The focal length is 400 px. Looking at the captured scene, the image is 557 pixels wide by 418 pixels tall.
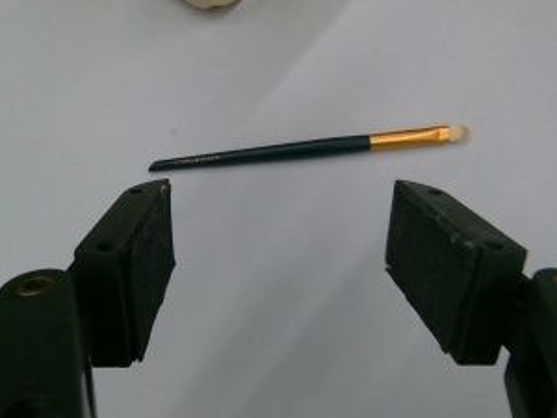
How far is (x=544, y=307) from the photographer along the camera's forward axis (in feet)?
0.22

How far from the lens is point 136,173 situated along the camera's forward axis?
0.658ft

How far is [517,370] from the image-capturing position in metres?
0.07

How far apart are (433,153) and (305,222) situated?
67mm

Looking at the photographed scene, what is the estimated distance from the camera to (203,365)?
171 millimetres

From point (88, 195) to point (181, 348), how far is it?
0.09 meters

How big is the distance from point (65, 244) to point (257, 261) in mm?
97

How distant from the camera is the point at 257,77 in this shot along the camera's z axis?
0.685ft

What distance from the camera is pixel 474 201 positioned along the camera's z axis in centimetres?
18.0

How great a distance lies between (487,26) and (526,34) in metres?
0.02

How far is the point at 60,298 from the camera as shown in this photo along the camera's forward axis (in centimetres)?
6.5

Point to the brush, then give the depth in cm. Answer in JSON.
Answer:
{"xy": [279, 151], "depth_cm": 19.1}

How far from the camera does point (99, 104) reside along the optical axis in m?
0.21

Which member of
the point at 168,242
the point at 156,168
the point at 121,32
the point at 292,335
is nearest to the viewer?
the point at 168,242

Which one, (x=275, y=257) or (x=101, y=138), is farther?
(x=101, y=138)

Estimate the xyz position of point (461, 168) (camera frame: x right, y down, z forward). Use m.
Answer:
(0.082, -0.018, 0.185)

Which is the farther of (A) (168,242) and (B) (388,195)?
(B) (388,195)

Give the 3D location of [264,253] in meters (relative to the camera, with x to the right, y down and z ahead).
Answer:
(-0.007, 0.020, 0.183)
